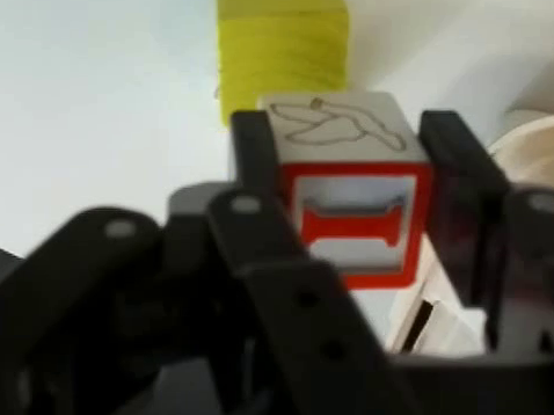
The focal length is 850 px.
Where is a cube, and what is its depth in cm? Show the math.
Pixel: (352, 161)
Edges: (333, 92), (383, 288)
Size in pixels = √((383 - 333)² + (288 - 92)²) = 202 px
Physical size ≈ 3.9 cm
Depth = focal length · physical size / size in pixels = 850 · 3.9 / 202 = 16.4 cm
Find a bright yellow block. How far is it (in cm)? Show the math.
Pixel: (281, 1)
Edges: (217, 27), (348, 22)
Size in pixels = √((348 - 217)² + (27 - 22)²) = 131 px
Physical size ≈ 2.9 cm
Depth = focal length · physical size / size in pixels = 850 · 2.9 / 131 = 18.8 cm
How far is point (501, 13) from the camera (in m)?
0.318
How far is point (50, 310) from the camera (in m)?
0.101
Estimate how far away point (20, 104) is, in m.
0.339
